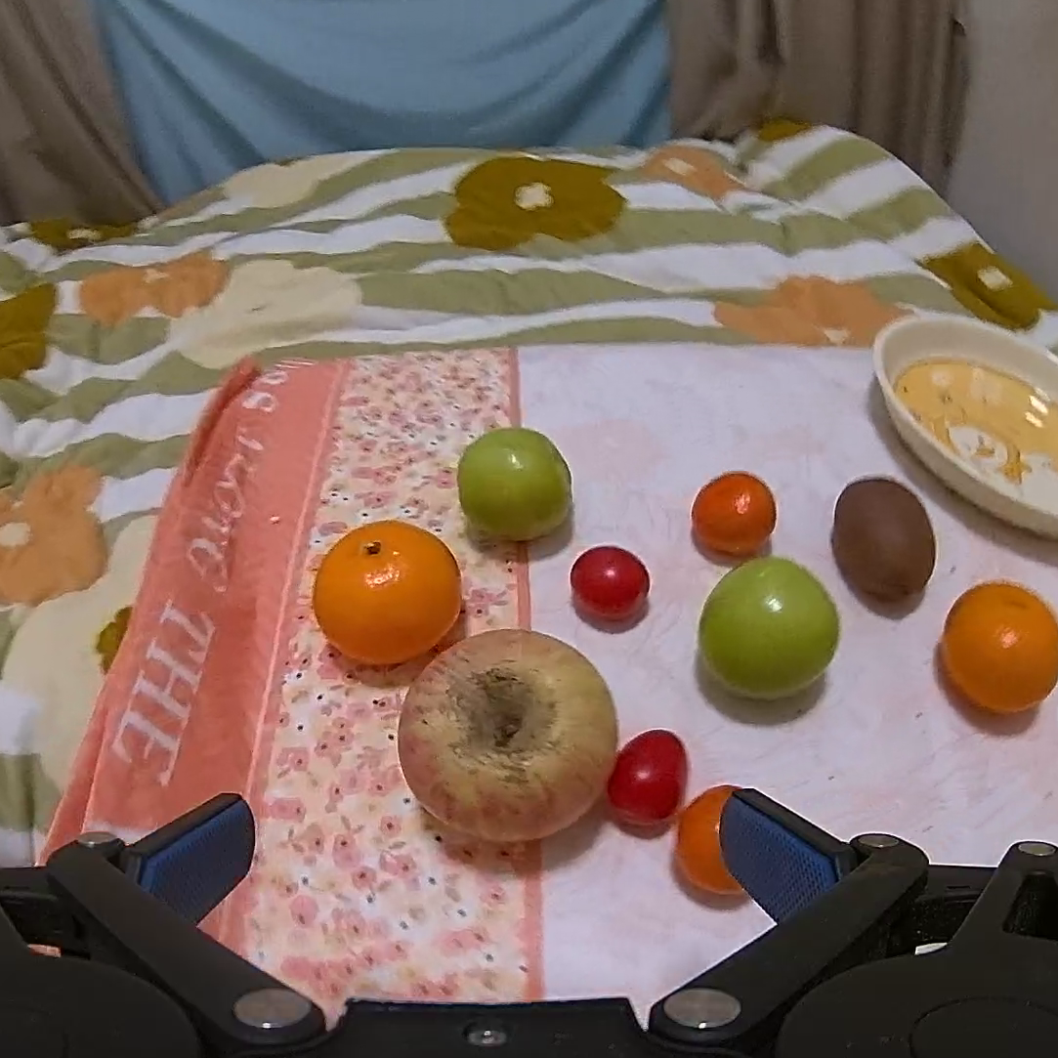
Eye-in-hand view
d(the large apple at column 508, row 733, the small orange at column 389, row 587): 3.4 inches.
the small orange at column 389, row 587 width: 2.3 inches.
width of the large apple at column 508, row 733 in scene: 2.8 inches.
the large apple at column 508, row 733 distance to camera: 8.9 inches.
distance from camera to the cherry tomato at column 649, row 777: 9.6 inches.
